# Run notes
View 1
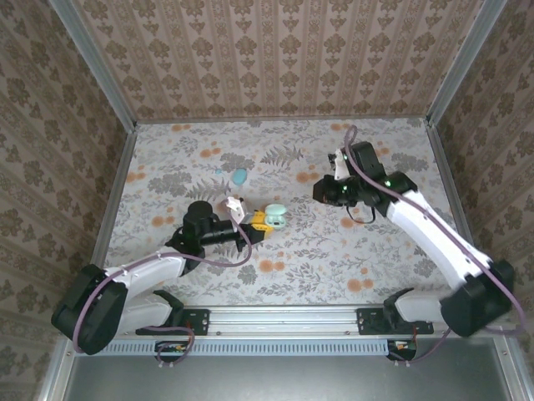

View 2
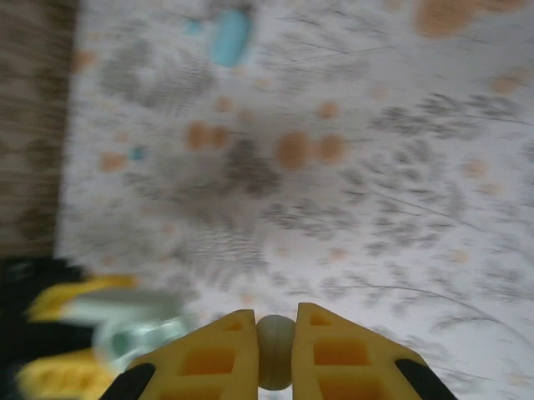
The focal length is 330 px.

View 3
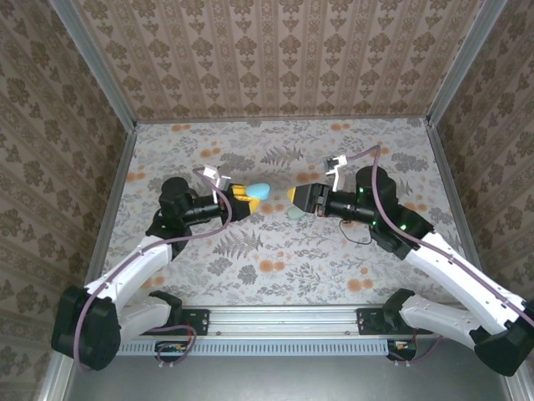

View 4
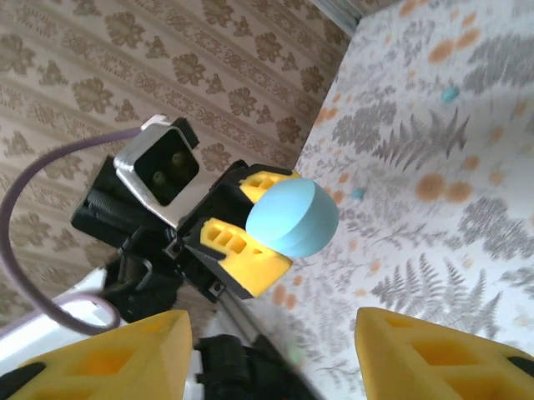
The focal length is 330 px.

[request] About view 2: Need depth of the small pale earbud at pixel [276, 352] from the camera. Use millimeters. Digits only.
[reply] 81
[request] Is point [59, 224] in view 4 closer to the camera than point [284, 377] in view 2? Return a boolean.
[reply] False
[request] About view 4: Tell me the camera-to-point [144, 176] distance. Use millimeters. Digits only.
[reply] 203
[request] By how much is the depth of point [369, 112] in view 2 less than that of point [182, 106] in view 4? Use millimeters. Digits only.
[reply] 405
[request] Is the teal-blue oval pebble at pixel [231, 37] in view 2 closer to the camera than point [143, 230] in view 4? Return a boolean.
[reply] False
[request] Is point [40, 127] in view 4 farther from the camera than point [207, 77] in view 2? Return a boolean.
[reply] True
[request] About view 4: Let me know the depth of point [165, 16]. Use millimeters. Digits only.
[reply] 649
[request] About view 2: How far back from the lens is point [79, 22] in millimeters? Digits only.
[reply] 617
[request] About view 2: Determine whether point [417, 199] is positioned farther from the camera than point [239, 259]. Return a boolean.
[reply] False
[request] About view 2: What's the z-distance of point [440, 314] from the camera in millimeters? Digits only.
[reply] 251
